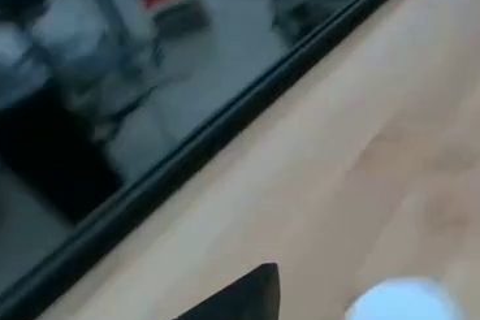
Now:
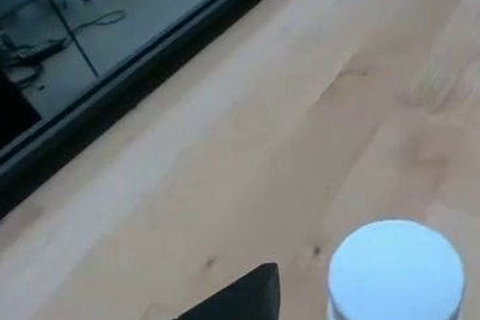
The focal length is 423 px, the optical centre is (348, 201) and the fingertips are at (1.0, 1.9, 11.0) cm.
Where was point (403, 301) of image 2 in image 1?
out of view
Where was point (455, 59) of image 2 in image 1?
out of view
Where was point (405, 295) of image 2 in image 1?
out of view
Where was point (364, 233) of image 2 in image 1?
[379, 290]
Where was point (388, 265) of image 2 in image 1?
out of view
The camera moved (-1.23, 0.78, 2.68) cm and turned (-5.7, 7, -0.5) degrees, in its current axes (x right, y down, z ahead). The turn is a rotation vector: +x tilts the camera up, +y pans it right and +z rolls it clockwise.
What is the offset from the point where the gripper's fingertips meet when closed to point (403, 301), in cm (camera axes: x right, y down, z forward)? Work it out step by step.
In image 1: out of view, so can't triangulate
Depth ≈ 10.4 cm
Right of the camera = (x − centre x) × depth ÷ focal length = (403 − 348) × 10.4 ÷ 423 = 1.4 cm
Down from the camera = (y − centre y) × depth ÷ focal length = (301 − 201) × 10.4 ÷ 423 = 2.5 cm
Offset = (right, down, depth) − fingertips = (1.4, 2.5, 10.4) − (1.0, 1.9, 11.0) = (0.4, 0.6, -0.6) cm
Would the fingertips close on that exact spot? yes
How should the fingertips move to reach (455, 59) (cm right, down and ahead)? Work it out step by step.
In image 1: out of view, so can't triangulate
Depth ≈ 28.3 cm
Right of the camera = (x − centre x) × depth ÷ focal length = (455 − 348) × 28.3 ÷ 423 = 7.2 cm
Down from the camera = (y − centre y) × depth ÷ focal length = (59 − 201) × 28.3 ÷ 423 = -9.5 cm
Offset = (right, down, depth) − fingertips = (7.2, -9.5, 28.3) − (1.0, 1.9, 11.0) = (6.2, -11.4, 17.3) cm
Would the fingertips close on that exact spot? no
